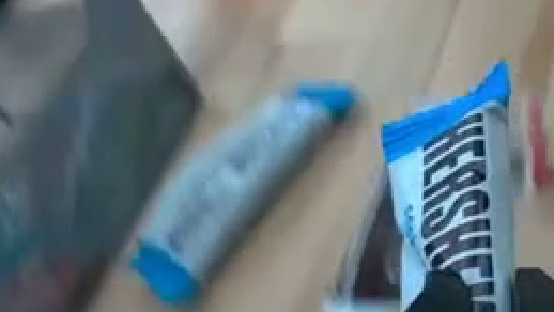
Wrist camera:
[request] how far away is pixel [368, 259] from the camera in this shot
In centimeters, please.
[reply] 19.0 centimeters, roughly.
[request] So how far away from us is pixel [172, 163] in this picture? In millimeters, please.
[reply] It's roughly 291 millimeters from the lens.
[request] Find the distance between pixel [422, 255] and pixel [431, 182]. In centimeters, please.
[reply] Estimated: 1.5 centimeters.
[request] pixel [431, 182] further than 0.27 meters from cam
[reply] No
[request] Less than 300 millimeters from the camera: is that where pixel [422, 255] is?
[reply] Yes
